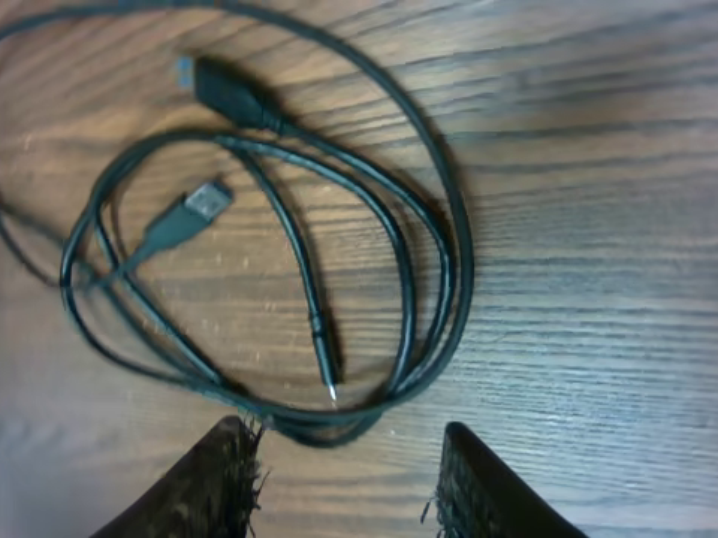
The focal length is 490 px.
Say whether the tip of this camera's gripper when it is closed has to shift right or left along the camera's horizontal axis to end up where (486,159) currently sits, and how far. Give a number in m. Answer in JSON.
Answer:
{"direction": "right", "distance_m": 0.039}

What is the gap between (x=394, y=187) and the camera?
5.98 inches

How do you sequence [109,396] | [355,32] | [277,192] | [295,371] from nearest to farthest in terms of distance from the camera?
[355,32] → [277,192] → [295,371] → [109,396]

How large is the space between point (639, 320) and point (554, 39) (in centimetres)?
8.4

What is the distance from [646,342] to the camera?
0.481ft

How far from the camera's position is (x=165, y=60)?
0.170 meters

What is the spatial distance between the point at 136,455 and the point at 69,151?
170 mm

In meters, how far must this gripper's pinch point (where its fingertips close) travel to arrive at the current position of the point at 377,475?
0.126

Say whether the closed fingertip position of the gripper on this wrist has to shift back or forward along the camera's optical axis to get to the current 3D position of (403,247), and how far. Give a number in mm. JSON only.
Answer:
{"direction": "forward", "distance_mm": 63}

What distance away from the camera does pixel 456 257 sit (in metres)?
0.158

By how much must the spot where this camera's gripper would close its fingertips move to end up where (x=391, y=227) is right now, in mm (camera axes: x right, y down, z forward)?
(12, -48, 61)

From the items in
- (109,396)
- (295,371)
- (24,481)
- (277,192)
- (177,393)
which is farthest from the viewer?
(24,481)

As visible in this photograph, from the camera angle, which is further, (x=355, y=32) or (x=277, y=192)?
(x=277, y=192)

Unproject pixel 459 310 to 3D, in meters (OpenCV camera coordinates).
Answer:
(0.033, 0.014, 0.160)

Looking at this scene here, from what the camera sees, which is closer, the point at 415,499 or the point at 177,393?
the point at 415,499

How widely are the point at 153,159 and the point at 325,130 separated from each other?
0.076m

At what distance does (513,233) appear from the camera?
0.488 feet

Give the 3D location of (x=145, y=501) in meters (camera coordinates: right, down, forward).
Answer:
(-0.028, 0.030, 0.063)

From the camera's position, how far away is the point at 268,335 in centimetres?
20.0

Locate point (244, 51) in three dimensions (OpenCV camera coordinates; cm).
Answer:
(-3.8, -7.1, 15.8)

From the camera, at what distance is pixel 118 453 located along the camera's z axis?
27.8cm

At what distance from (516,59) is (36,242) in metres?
0.229

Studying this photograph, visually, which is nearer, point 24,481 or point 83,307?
point 83,307

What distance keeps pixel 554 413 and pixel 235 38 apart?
165 millimetres

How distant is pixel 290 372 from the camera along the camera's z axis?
0.669 ft

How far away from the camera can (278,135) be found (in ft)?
0.513

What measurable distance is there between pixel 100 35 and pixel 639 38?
17.6 centimetres
